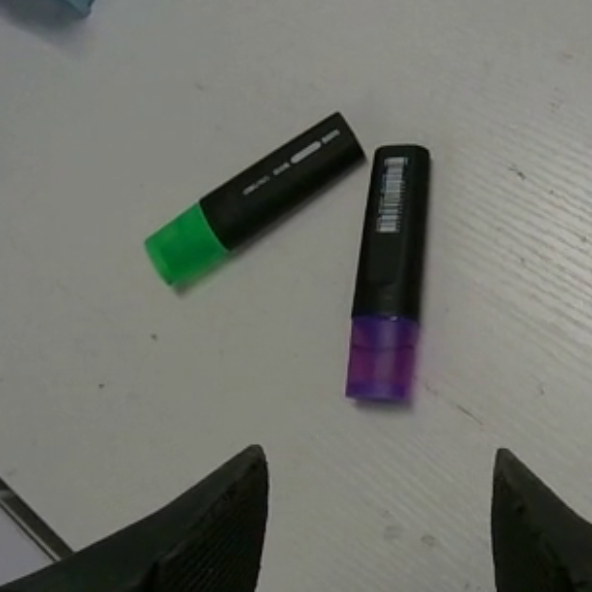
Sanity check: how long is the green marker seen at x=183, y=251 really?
~4 inches
